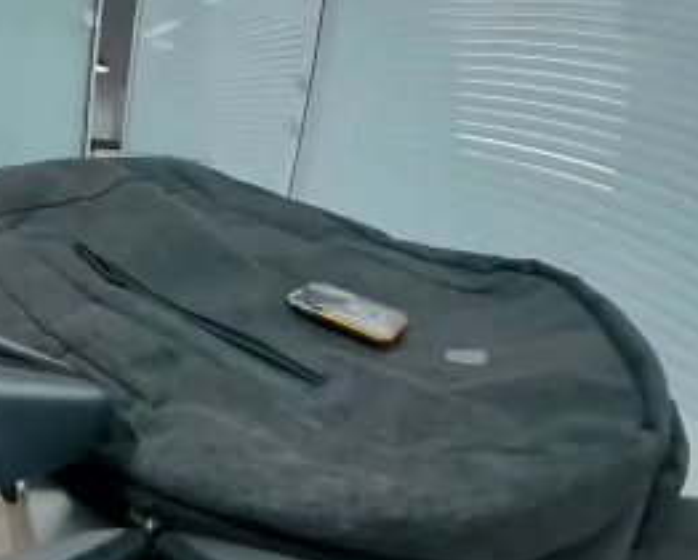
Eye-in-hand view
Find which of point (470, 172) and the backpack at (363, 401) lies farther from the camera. Out of point (470, 172) and the backpack at (363, 401), the one further from the camera is point (470, 172).
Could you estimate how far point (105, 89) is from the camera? Point (105, 89) lies at roughly 220.0 cm from the camera.
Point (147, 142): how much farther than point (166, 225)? The front-to-back separation from point (166, 225) back to point (147, 142) is 117.1 cm.
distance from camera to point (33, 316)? Measured from the camera, point (33, 316) is 13.4 cm away.
